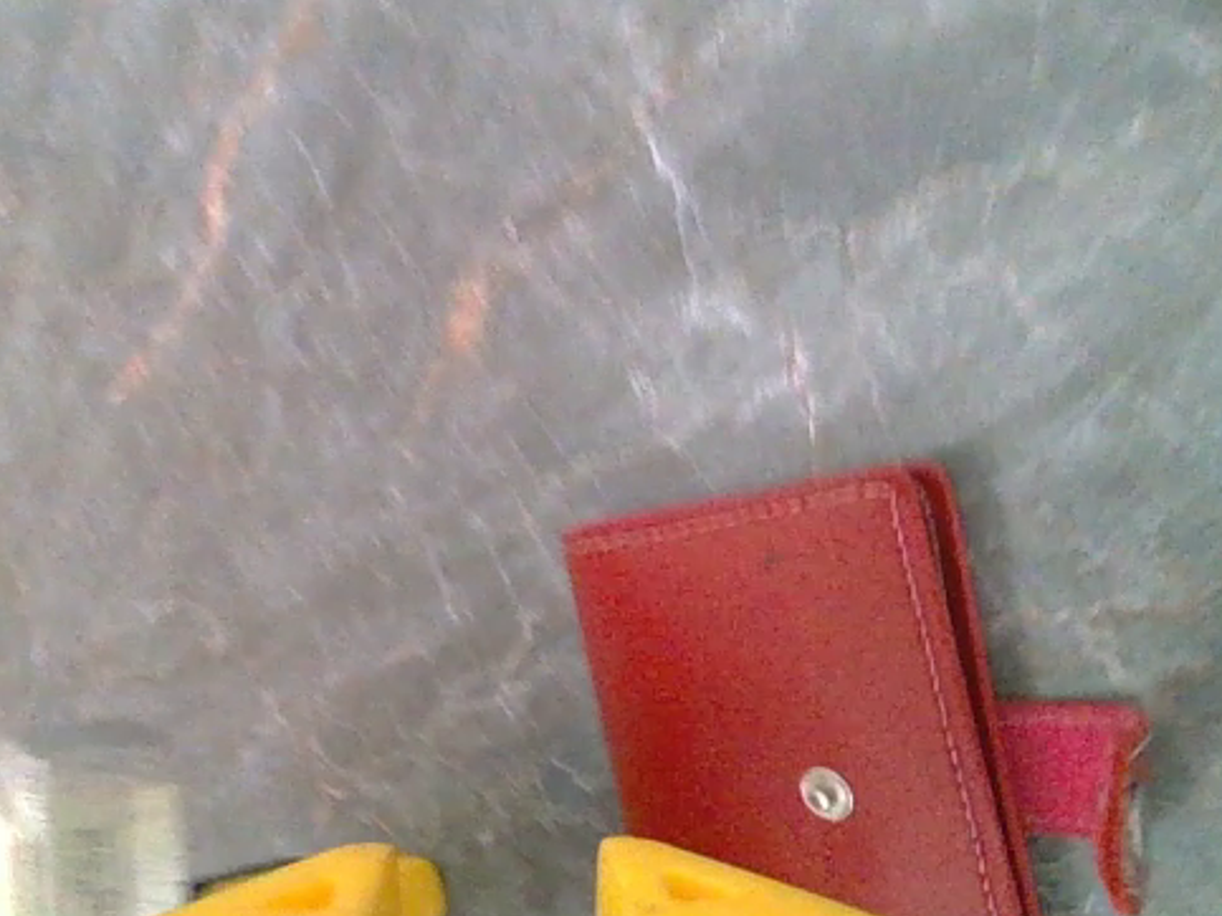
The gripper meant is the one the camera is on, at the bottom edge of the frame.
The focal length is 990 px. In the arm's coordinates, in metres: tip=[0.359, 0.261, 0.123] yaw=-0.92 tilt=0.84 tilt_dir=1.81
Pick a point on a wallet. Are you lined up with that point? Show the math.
Wallet: at (810, 732)
Going straight down, the gripper lands at: (904, 671)
Gap right in the picture ≈ -0.015 m
Gap up in the picture ≈ -0.013 m
Picture right, in the arm's axes = (cos(yaw), sin(yaw)) = (cos(-0.92), sin(-0.92)) = (0.606, -0.796)
Picture up, in the arm's axes = (-sin(yaw), cos(yaw)) = (0.796, 0.606)
Move = gap right · picture right + gap up · picture up = -0.015 · (0.606, -0.796) + (-0.013) · (0.796, 0.606) = (-0.019, 0.004) m
Target = tip + move = (0.359, 0.261) + (-0.019, 0.004) = (0.340, 0.265) m
Length of the move = √((-0.019)² + 0.004²) = 0.019 m
Lined up (within 0.02 m)? 0.019 < 0.02, so yes
